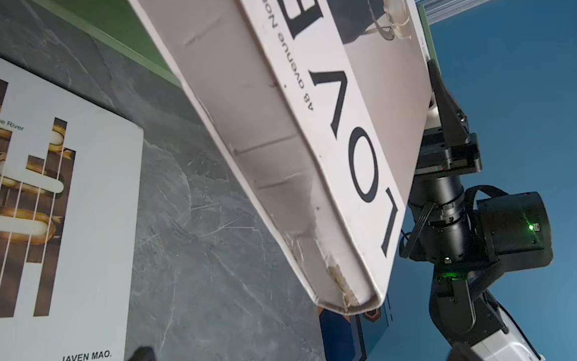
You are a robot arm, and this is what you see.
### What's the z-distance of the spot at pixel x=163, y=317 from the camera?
About 16.3 inches.

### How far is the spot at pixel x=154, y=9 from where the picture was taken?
About 4.0 inches.

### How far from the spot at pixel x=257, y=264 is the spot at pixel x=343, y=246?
About 19.4 inches.

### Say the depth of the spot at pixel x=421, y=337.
About 28.7 inches.

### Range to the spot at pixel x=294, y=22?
About 4.4 inches.

